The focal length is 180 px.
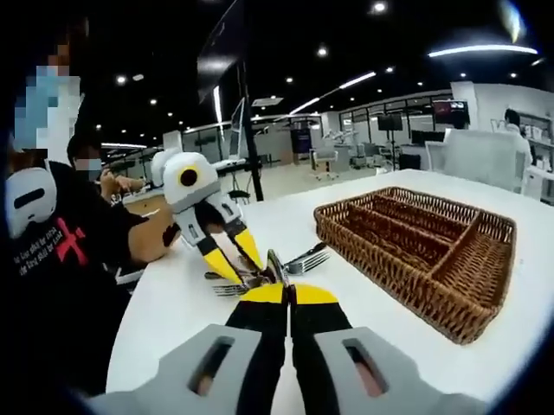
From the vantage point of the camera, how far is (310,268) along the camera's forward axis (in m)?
0.264

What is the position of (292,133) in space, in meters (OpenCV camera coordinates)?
(0.166, -2.071, 5.296)

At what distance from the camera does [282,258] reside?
0.991 feet

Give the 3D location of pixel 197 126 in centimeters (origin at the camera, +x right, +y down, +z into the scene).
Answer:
(-273.3, -231.7, 483.4)

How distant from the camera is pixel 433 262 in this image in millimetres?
184

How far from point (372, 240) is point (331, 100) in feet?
19.404

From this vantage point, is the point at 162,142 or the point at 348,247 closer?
the point at 348,247

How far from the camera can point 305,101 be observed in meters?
5.057

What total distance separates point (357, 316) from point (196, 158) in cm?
26.7

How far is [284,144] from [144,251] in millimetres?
5535

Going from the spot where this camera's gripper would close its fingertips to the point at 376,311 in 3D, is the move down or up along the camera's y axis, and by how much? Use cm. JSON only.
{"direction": "down", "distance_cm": 7.0}

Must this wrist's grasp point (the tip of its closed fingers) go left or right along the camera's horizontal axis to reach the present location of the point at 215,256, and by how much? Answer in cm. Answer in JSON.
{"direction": "left", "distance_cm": 8.8}

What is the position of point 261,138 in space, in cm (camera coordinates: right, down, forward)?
(-76.4, -194.7, 539.5)

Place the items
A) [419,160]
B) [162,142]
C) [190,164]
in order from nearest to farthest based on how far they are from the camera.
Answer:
[190,164] → [419,160] → [162,142]

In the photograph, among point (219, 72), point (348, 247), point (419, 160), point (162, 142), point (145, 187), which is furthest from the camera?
point (162, 142)

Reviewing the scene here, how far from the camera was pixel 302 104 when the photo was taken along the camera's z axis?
512.1cm

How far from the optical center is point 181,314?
18.3 cm

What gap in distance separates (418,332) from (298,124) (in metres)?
5.879

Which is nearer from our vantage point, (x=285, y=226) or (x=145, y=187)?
(x=285, y=226)

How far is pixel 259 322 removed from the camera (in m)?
0.062

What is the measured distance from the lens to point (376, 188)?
0.598m

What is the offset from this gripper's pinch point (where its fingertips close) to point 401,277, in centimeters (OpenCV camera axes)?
(11.3, 2.7, 3.0)

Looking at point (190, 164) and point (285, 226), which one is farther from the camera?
point (285, 226)

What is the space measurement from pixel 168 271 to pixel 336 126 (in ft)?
19.733

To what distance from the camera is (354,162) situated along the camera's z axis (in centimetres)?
490.2

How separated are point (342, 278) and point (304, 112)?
5917 millimetres

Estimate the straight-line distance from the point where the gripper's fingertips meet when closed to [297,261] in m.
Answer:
0.149
